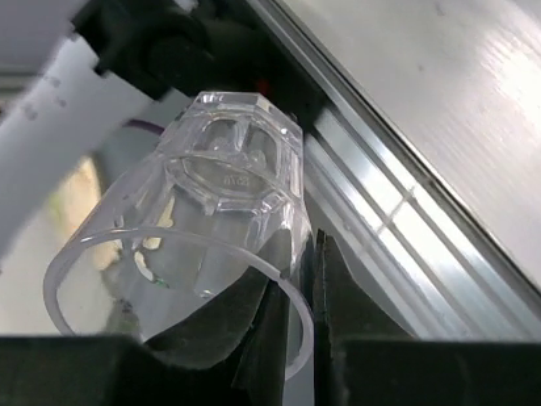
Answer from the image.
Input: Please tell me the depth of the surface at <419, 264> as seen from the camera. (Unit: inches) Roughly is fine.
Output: 15
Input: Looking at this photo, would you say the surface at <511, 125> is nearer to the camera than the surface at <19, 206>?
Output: yes
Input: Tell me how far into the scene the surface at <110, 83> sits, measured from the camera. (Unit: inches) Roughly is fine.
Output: 15
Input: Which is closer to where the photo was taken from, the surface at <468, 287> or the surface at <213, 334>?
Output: surface at <213, 334>
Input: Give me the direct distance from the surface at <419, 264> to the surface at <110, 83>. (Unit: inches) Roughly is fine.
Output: 10
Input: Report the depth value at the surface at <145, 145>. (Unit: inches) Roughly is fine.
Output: 26
